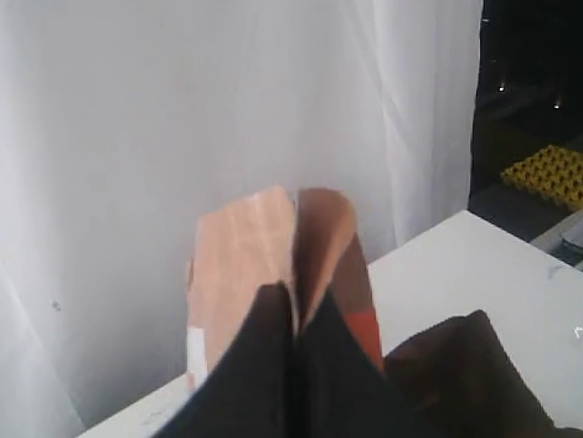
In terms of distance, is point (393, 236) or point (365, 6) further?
point (393, 236)

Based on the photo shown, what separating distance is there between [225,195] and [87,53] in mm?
231

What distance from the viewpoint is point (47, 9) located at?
497mm

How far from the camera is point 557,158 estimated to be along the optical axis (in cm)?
236.6

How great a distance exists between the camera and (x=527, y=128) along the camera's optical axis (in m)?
2.575

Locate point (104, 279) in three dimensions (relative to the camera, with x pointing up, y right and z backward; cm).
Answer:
(-6.4, -19.8, -65.4)

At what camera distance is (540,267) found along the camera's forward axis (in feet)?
2.503

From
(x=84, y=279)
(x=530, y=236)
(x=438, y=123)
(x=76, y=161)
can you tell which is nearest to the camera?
(x=76, y=161)

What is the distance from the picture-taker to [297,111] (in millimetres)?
707

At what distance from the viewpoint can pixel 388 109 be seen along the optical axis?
2.575ft

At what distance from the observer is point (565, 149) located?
241.6cm

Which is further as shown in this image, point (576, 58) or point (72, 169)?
point (576, 58)

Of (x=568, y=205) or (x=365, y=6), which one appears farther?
(x=568, y=205)

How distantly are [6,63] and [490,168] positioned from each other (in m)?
2.089

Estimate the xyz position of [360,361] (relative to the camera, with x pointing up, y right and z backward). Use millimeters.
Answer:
(-20, 10, -89)

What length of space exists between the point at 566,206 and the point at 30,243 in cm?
195.1

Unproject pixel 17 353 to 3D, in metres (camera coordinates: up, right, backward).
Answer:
(-0.136, -0.281, -0.644)

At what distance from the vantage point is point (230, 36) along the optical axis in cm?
61.2

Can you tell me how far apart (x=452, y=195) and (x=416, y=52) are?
261mm

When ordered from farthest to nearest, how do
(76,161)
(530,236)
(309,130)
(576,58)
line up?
(576,58) → (530,236) → (309,130) → (76,161)

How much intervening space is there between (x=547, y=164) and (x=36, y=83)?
217.6 cm

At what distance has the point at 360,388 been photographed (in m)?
0.082

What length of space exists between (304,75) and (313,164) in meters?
0.120
